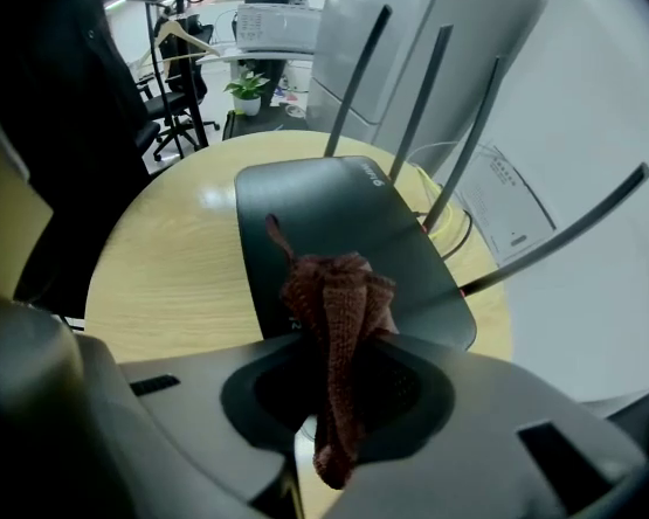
Which one is farther, camera-wise: the point at (407,198) or the point at (317,233)?

point at (407,198)

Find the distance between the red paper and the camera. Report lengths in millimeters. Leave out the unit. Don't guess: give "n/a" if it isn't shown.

n/a

How far does the point at (495,195) lie from the point of view of this shot? Report lengths in millimeters. Leave out the unit.

345

Locate the cloth with one point. Don't guess: give "n/a" if it isn't shown.

(339,298)

